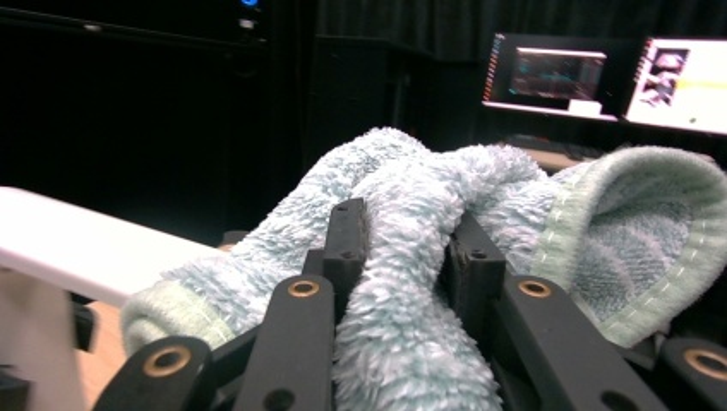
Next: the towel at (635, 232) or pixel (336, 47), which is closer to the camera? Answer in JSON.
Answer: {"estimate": "towel at (635, 232)"}
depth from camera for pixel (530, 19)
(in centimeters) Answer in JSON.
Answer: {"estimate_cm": 192.6}
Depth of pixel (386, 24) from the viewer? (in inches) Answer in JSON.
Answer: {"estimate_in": 88.7}
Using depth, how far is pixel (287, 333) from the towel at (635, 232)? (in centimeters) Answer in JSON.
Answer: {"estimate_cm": 9.1}
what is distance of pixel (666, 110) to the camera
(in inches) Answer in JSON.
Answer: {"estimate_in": 60.4}
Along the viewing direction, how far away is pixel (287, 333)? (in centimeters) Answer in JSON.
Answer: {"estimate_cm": 5.9}
